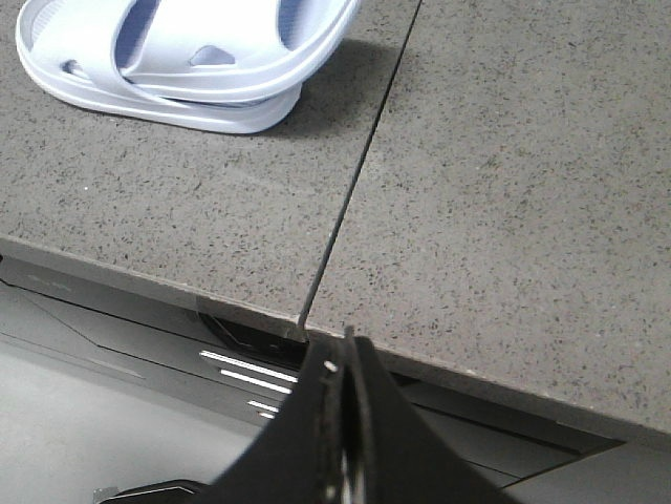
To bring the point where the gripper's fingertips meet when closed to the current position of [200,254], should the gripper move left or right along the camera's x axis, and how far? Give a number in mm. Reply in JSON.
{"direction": "left", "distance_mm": 86}

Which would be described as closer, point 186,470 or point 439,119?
point 439,119

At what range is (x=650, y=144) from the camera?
34.7 centimetres

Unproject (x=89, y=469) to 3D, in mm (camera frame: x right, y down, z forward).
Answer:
(-481, 455, 1033)

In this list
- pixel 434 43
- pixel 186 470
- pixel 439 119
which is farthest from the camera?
pixel 186 470

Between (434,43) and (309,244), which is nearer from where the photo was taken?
(309,244)

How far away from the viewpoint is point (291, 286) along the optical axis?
1.025 feet

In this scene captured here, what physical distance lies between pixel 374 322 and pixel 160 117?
0.714ft

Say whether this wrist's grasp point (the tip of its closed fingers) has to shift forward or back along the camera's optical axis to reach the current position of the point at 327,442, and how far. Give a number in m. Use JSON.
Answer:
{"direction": "back", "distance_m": 0.040}

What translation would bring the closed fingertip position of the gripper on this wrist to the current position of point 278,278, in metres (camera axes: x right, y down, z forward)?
(-0.036, -0.008, 0.199)

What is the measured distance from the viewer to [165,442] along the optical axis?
3.451 feet

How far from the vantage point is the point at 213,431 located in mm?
1056

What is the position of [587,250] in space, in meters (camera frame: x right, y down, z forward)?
(0.153, 0.006, 0.311)

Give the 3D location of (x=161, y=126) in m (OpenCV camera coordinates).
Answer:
(-0.126, -0.084, 0.384)

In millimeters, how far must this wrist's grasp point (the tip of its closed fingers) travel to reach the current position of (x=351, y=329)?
168

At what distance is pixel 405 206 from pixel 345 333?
0.095 m

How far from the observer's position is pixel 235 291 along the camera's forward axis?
31.3 centimetres

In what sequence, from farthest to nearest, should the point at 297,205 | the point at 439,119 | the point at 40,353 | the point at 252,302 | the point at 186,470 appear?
1. the point at 40,353
2. the point at 186,470
3. the point at 439,119
4. the point at 297,205
5. the point at 252,302

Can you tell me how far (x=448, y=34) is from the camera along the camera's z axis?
41.4 cm

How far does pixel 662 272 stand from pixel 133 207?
13.00 inches

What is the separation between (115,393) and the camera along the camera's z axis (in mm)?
1106

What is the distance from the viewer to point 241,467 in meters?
0.069

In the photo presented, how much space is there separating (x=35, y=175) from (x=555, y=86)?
0.378 meters

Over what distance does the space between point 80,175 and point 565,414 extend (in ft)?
1.126

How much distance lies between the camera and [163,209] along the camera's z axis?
0.347 metres

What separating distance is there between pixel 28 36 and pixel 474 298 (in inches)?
15.16

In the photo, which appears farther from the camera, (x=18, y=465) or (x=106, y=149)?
(x=18, y=465)
